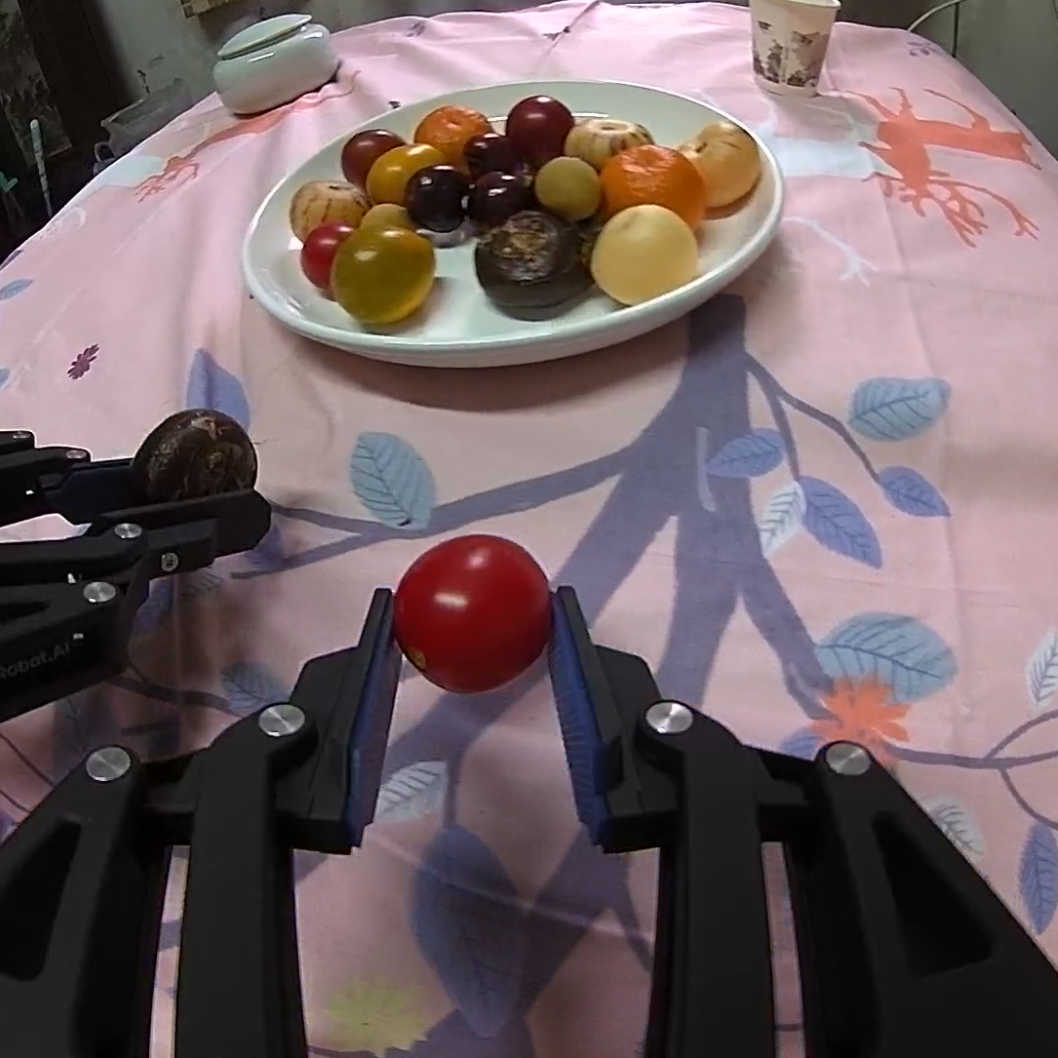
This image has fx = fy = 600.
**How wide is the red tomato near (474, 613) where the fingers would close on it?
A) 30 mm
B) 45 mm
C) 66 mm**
A) 30 mm

